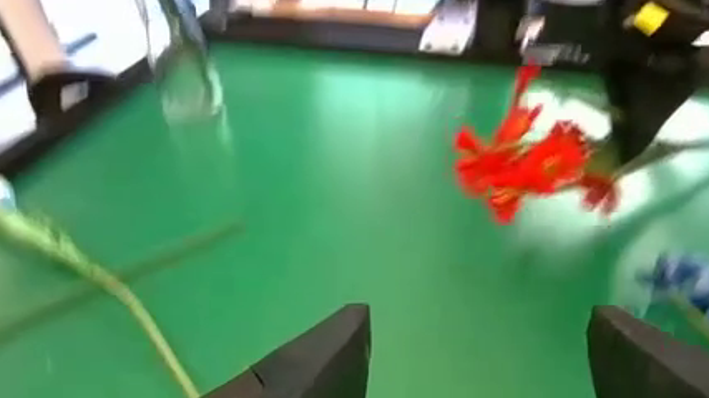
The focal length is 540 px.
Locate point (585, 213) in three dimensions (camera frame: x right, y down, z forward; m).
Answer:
(0.174, 0.010, 0.386)

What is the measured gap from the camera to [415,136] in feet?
1.61

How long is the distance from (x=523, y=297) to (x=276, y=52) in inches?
17.73

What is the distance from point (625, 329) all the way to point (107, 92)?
0.59m

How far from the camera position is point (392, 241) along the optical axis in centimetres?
38.2

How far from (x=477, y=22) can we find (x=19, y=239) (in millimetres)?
466

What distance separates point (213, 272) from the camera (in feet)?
1.22

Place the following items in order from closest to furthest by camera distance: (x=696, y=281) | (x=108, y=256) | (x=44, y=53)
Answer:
(x=696, y=281) → (x=108, y=256) → (x=44, y=53)

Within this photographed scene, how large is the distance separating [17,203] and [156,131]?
12.8 cm

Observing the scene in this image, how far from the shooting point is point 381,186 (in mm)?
434

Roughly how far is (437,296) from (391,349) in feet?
0.16

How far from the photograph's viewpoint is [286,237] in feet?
1.29

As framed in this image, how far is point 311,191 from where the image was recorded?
17.13 inches

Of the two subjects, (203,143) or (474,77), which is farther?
(474,77)

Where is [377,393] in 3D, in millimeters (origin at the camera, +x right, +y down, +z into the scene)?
(13, 105, 284)

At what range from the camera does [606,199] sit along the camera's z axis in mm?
391

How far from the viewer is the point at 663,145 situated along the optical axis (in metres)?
0.45

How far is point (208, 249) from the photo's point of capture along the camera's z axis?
391 millimetres

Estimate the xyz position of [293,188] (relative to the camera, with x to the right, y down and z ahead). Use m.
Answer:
(-0.047, -0.008, 0.441)

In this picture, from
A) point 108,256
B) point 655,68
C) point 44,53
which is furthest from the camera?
point 44,53

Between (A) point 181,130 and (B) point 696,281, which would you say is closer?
(B) point 696,281

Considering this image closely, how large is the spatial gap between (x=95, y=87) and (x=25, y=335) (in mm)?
306
